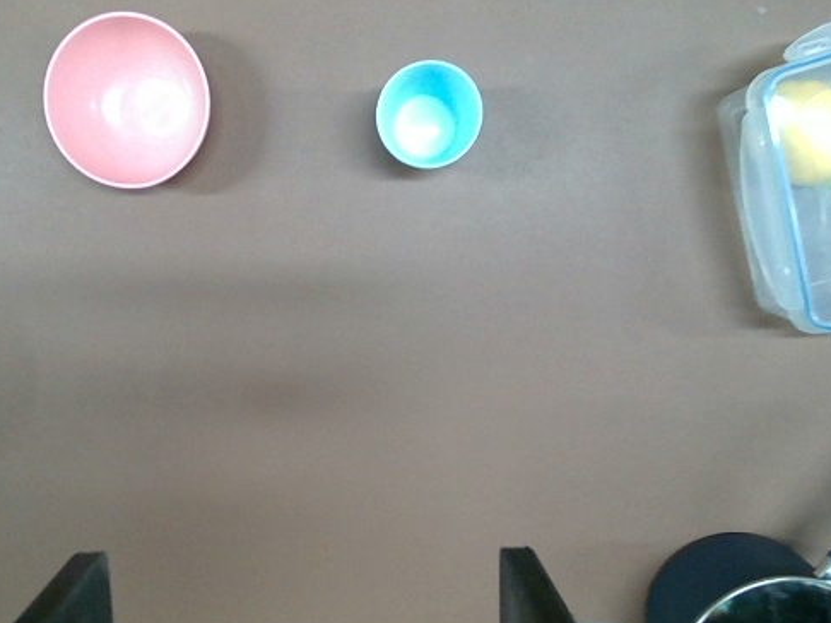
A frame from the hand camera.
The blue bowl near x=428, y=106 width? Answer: about 8.2 centimetres
